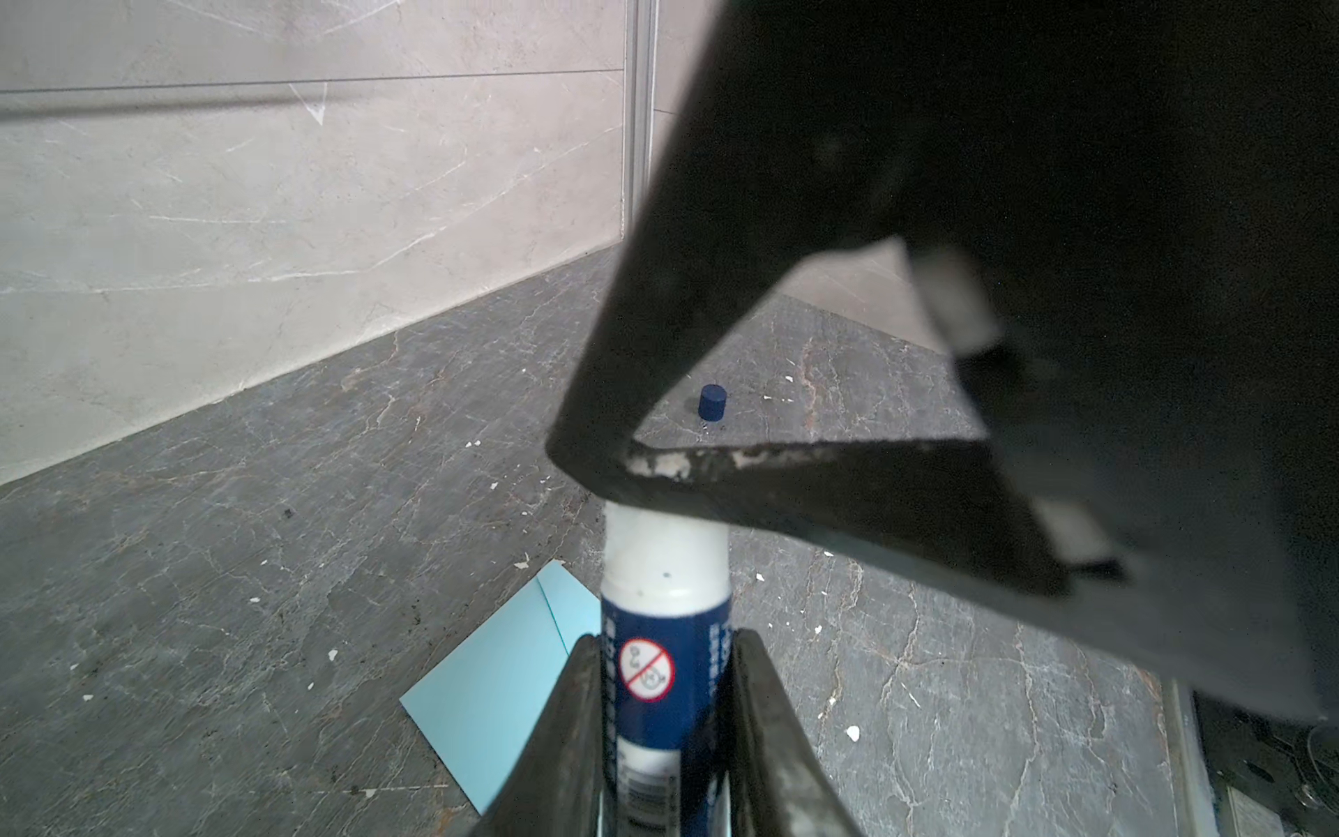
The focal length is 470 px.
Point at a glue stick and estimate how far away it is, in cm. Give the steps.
Position in the image: (667, 553)
Endpoints: (602, 670), (724, 669)
Span in pixels = √((724 − 602)² + (670 − 669)²) = 122 px
Actual span ≈ 2.1 cm
Depth = focal length × actual span / span in pixels = 470 × 2.1 / 122 = 8.1 cm
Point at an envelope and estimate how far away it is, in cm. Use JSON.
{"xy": [476, 704], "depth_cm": 25.7}
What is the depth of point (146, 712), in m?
0.244
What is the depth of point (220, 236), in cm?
40.8
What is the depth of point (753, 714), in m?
0.070
